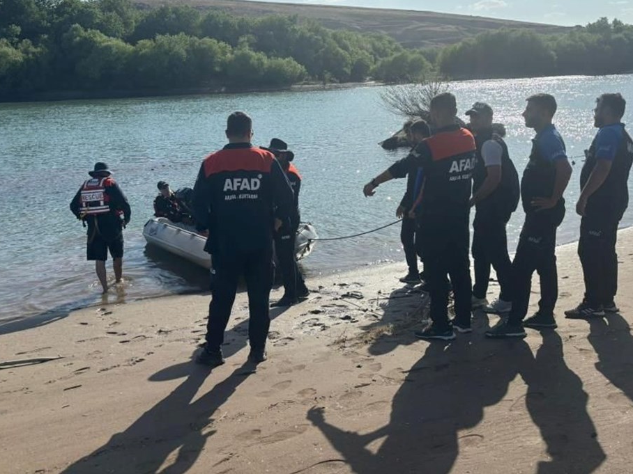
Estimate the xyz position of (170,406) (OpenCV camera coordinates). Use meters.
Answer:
(-0.95, 1.10, 5.07)

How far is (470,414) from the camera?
4.65 m

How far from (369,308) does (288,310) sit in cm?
88

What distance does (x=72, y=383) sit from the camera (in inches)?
227

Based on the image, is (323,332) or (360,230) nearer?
(323,332)

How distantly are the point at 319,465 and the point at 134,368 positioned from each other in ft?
8.14

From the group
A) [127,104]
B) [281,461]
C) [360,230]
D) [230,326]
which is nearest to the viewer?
[281,461]

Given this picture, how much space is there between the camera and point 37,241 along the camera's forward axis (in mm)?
14292

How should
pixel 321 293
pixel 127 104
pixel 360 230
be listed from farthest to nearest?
pixel 127 104, pixel 360 230, pixel 321 293

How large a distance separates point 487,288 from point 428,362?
228 cm

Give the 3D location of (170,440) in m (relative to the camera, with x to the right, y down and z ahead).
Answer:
(-0.84, 1.17, 4.49)

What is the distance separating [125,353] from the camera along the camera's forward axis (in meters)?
6.67

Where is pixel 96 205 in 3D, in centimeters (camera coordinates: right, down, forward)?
(-271, -39, 964)

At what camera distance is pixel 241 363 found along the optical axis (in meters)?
5.94

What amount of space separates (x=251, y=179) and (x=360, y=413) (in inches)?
74.6

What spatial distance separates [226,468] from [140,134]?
117 feet

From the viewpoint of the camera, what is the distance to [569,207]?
15.9 metres

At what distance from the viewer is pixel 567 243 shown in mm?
11830

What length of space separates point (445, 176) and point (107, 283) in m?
5.91

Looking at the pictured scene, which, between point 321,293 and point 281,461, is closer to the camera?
point 281,461

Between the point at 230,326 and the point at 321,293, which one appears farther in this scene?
the point at 321,293

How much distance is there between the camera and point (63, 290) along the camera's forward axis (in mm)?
10677

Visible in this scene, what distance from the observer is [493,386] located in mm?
5086
